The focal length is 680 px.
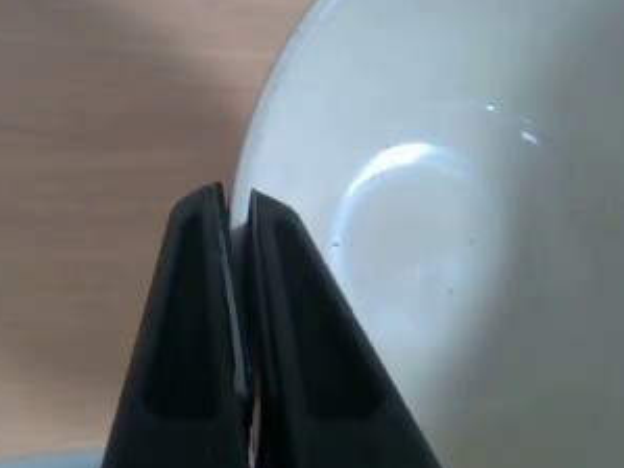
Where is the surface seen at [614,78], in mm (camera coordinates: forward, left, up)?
(183, -73, 38)

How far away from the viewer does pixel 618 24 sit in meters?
0.17

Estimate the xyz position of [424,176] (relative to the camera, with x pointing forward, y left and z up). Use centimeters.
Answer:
(19.0, -2.9, 1.5)

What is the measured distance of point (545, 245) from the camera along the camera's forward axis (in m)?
0.20

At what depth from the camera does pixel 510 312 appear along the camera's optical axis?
0.20m

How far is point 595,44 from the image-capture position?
0.584 ft

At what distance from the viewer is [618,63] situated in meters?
0.18

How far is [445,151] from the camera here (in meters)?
0.19

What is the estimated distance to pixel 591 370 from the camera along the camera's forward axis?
0.19 meters

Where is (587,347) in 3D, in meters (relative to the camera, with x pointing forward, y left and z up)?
(0.194, -0.071, -0.030)

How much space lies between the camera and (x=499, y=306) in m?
0.20

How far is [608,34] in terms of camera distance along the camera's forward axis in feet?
0.58
